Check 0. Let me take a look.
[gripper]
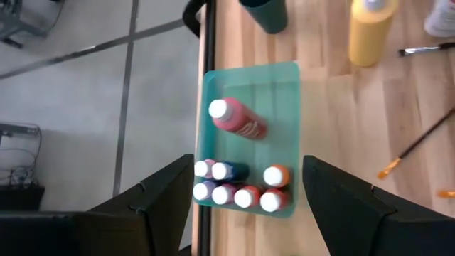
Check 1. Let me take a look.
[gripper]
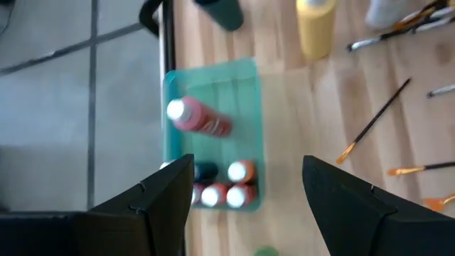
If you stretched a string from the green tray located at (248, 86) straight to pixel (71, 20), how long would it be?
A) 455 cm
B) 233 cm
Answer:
B) 233 cm
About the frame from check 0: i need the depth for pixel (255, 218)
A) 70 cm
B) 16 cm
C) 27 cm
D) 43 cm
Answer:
D) 43 cm
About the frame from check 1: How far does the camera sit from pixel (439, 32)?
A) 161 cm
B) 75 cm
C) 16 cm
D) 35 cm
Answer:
D) 35 cm
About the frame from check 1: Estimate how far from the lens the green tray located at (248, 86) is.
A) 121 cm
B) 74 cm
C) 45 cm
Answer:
C) 45 cm
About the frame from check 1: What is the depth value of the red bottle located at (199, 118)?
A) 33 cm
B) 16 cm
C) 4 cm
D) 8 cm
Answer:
A) 33 cm
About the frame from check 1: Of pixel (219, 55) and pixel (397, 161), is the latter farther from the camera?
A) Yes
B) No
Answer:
B) No
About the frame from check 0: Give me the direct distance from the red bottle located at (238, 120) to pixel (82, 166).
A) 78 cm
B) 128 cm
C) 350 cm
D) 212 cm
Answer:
D) 212 cm
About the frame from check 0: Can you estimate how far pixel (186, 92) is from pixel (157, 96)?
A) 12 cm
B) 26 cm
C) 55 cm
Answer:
B) 26 cm
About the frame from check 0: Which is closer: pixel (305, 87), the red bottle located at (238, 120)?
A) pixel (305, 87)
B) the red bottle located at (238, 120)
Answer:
B) the red bottle located at (238, 120)
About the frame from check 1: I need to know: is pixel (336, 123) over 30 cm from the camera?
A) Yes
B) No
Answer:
A) Yes
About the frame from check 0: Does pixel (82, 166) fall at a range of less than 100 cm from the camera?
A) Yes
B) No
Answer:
B) No
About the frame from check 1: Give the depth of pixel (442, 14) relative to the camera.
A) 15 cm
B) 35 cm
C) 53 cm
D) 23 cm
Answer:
B) 35 cm
